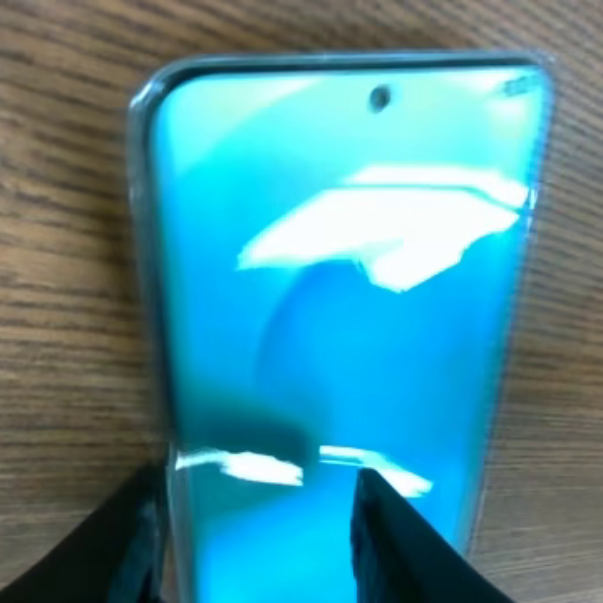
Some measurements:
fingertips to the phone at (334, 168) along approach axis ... 1.0 centimeters
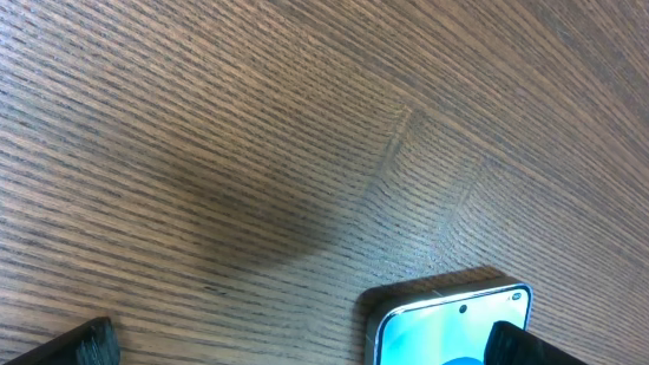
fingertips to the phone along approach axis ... 2.8 centimeters
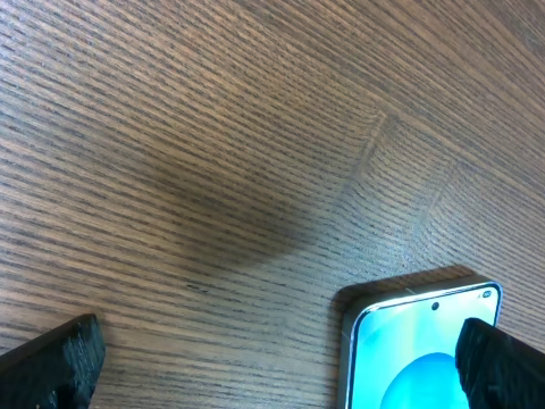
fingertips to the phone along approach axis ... 2.8 centimeters
